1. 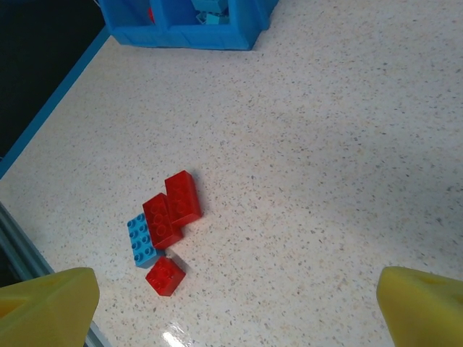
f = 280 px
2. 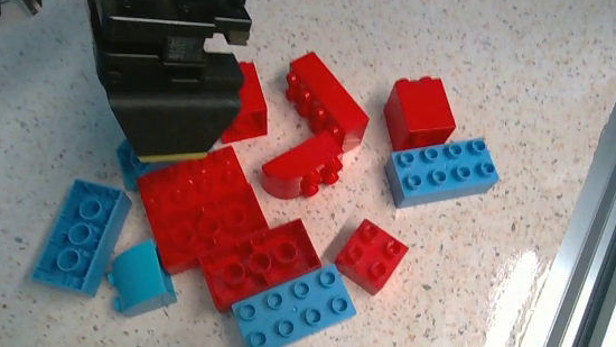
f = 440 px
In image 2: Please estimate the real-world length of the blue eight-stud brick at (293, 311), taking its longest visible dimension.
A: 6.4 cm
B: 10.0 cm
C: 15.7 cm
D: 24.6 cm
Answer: A
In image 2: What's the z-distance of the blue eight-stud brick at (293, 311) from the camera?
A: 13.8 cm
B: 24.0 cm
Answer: B
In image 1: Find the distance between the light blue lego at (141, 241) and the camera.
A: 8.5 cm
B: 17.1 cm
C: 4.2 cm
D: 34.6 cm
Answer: D
